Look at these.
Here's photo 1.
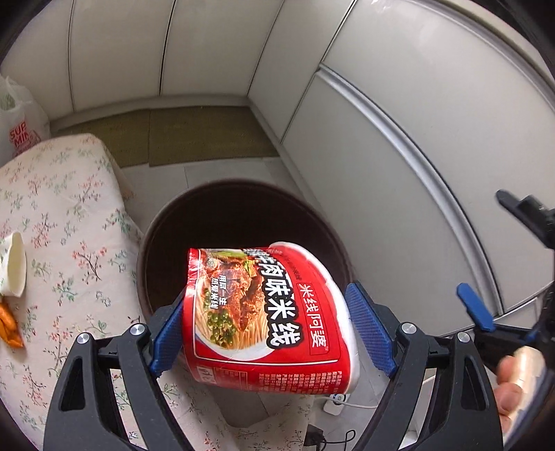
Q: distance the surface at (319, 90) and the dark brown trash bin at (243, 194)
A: 42.1 cm
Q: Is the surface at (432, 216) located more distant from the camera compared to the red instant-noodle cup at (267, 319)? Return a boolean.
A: true
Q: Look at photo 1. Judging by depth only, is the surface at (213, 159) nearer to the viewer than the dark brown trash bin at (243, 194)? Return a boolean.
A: false
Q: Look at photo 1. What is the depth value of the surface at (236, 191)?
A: 28.3 cm
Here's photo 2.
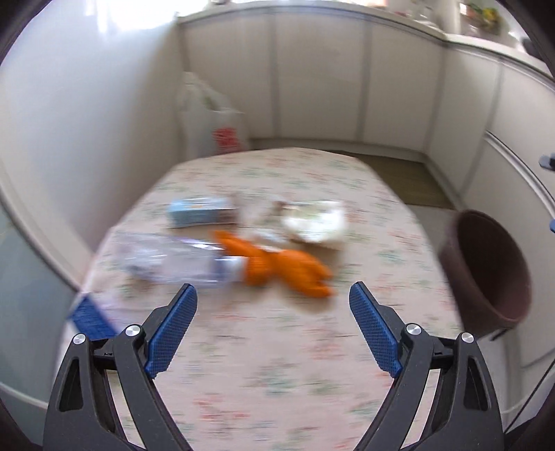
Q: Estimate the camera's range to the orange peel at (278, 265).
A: 25.8 cm
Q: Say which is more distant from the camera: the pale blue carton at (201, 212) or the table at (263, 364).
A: the pale blue carton
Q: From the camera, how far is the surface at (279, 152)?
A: 50.0 cm
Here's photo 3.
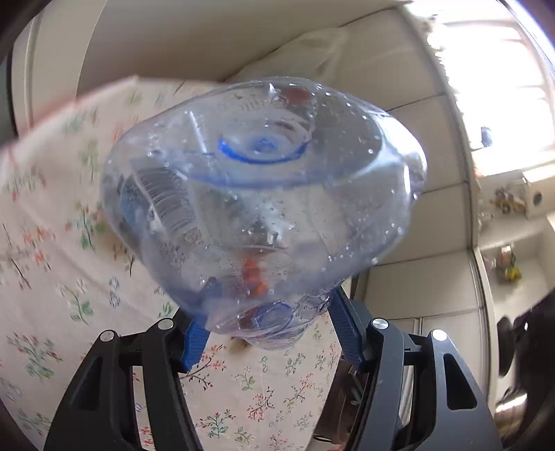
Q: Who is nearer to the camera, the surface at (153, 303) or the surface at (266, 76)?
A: the surface at (153, 303)
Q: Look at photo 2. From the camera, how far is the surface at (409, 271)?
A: 25.8 cm
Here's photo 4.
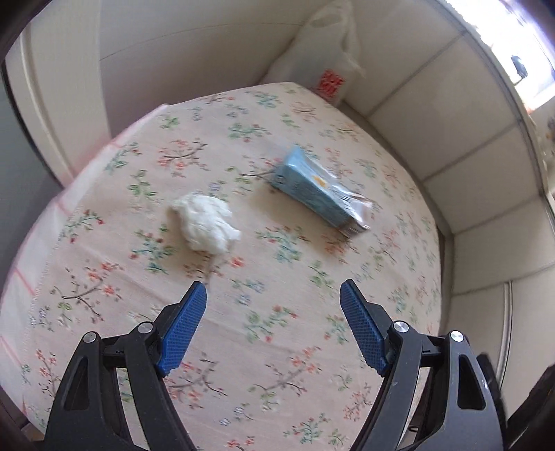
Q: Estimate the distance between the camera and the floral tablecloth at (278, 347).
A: 17.6 cm
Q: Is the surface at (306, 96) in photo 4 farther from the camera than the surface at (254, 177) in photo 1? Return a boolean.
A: false
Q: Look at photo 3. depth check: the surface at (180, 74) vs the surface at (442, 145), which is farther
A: the surface at (442, 145)
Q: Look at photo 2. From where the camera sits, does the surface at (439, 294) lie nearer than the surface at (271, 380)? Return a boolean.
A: false
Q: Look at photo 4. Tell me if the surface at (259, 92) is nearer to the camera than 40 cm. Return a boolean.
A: true
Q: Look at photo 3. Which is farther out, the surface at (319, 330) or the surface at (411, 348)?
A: the surface at (319, 330)
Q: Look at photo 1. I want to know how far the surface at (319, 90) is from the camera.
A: 48.5 cm
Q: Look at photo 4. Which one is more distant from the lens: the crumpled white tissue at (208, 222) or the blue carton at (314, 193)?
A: the blue carton
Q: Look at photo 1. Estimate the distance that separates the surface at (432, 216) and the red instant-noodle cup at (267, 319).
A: 37.4 cm
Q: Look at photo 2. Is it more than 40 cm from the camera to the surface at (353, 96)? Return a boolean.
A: true
